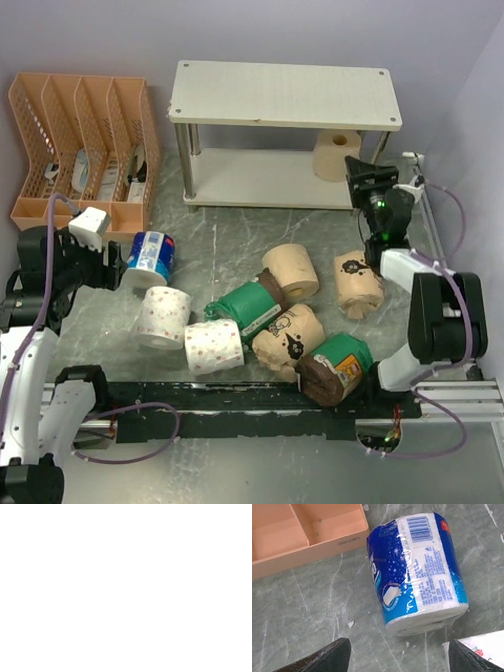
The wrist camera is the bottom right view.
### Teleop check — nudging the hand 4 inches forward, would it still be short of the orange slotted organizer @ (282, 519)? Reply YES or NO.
YES.

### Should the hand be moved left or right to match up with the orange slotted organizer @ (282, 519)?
Left.

